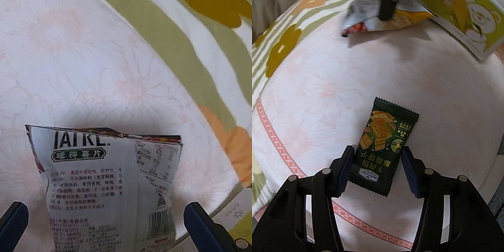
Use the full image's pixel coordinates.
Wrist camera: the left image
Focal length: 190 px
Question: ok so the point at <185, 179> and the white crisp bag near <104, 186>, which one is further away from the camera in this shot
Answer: point at <185, 179>

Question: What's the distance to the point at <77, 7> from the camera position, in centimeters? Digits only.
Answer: 14.6

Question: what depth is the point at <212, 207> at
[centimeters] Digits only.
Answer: 16.3

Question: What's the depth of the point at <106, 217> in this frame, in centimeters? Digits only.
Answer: 9.3

